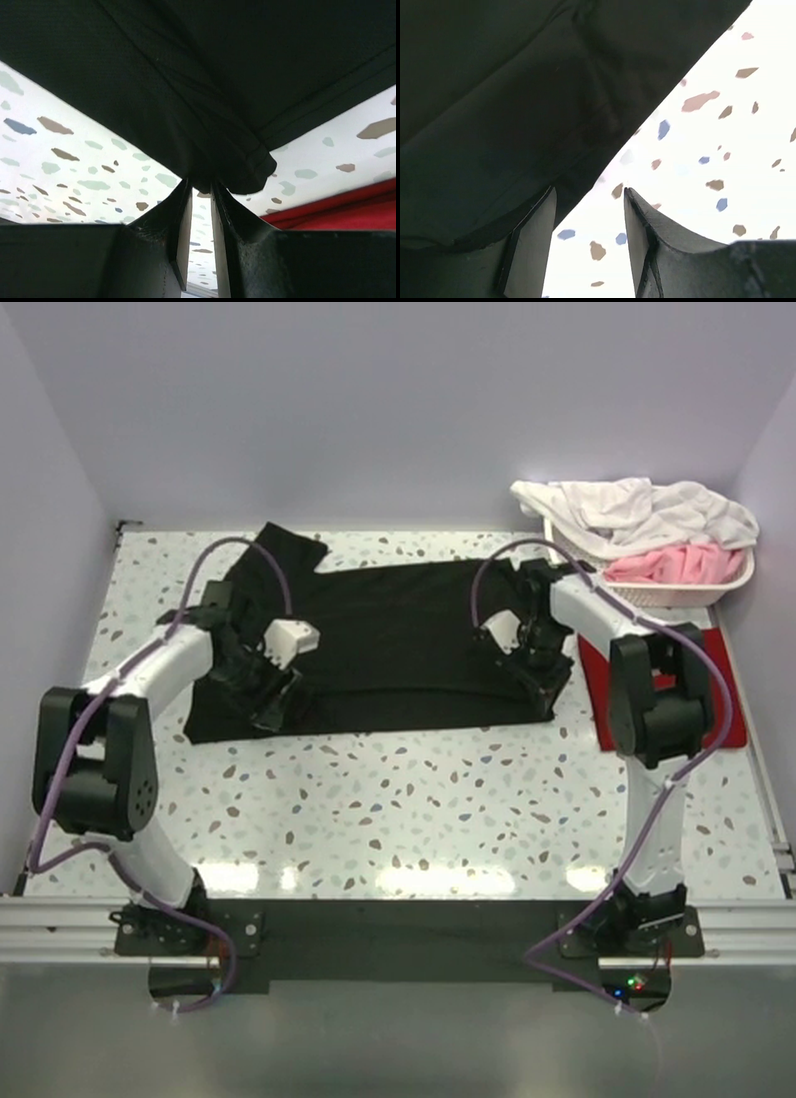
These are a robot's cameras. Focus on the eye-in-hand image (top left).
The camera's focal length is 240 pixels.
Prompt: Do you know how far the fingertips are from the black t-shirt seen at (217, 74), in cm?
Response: about 6.7 centimeters

